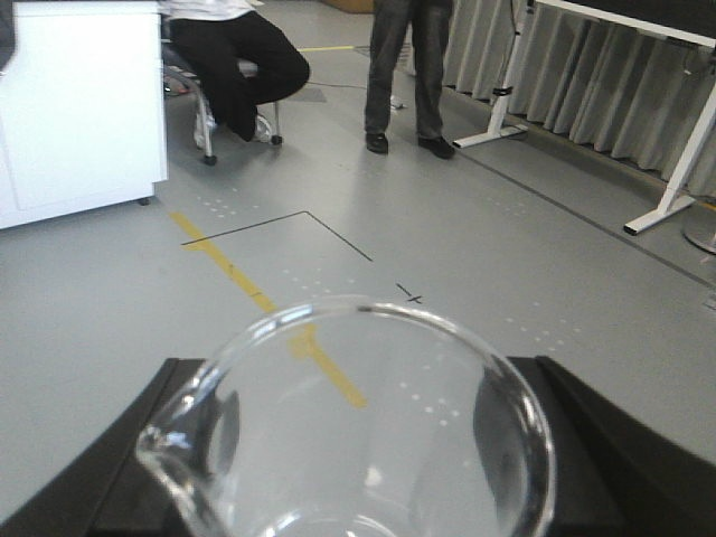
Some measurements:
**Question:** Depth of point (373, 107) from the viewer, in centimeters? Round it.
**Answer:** 287 centimeters

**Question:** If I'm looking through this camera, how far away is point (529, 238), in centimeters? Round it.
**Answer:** 232 centimeters

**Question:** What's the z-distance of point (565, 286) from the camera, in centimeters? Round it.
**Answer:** 205 centimeters

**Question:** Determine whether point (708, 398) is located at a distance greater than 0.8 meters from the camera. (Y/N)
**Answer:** Y

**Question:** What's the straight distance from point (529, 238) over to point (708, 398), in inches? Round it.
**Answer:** 35 inches

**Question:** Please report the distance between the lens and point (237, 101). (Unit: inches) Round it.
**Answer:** 91 inches

